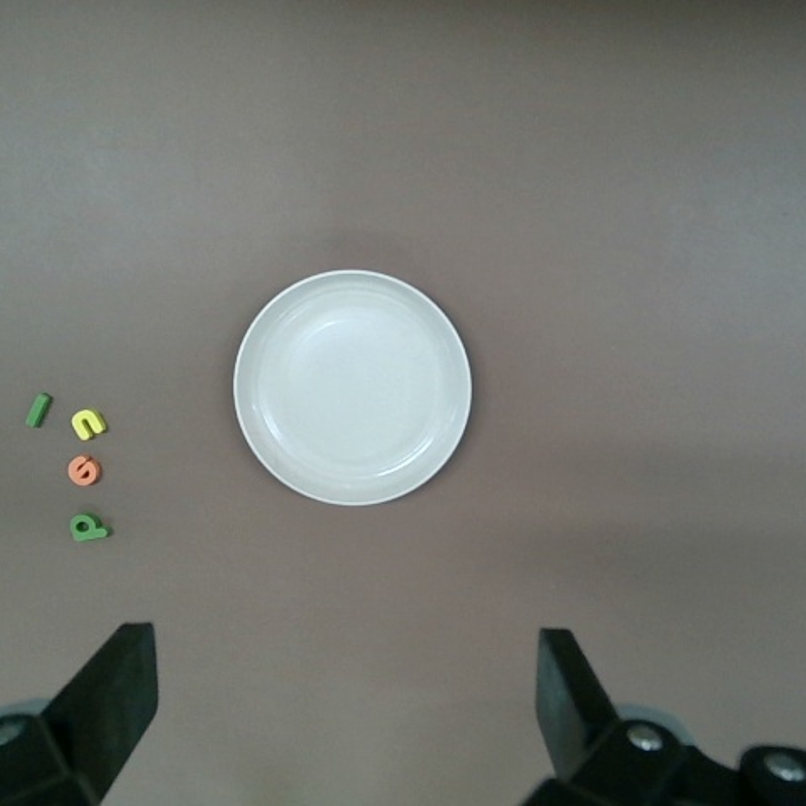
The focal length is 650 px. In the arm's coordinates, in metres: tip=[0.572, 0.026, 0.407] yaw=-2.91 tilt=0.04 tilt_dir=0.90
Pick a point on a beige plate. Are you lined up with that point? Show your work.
Beige plate: at (353, 387)
Spot straight below the gripper: (393, 409)
Gap right in the picture ≈ -0.034 m
Gap up in the picture ≈ 0.019 m
Picture right, in the arm's axes = (cos(yaw), sin(yaw)) = (cos(-2.91), sin(-2.91)) = (-0.973, -0.230)
Picture up, in the arm's axes = (-sin(yaw), cos(yaw)) = (0.230, -0.973)
Move = gap right * picture right + gap up * picture up = -0.034 * (-0.973, -0.230) + 0.019 * (0.230, -0.973) = (0.037, -0.011) m
Target = tip + move = (0.572, 0.026) + (0.037, -0.011) = (0.609, 0.015) m
Distance to move = sqrt(0.037^2 + (-0.011)^2) = 0.039 m
Lined up (within 0.02 m)? 0.039 >= 0.02, so no
